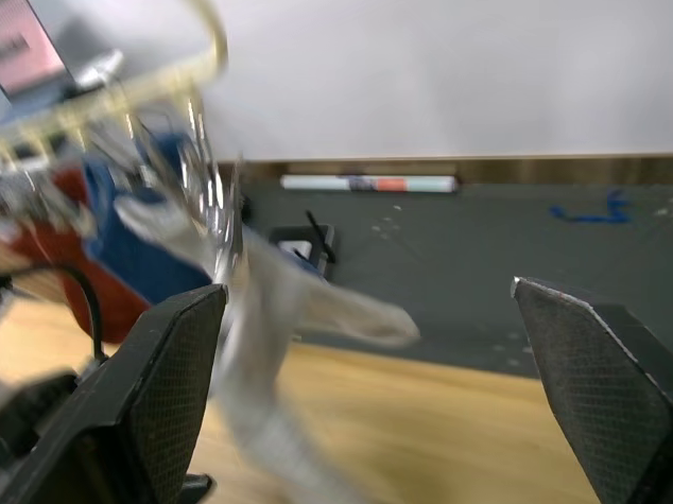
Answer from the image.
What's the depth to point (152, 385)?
about 63 mm
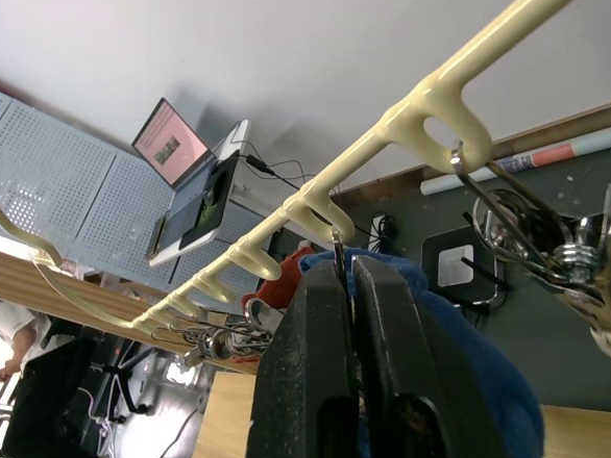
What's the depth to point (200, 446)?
about 587 mm
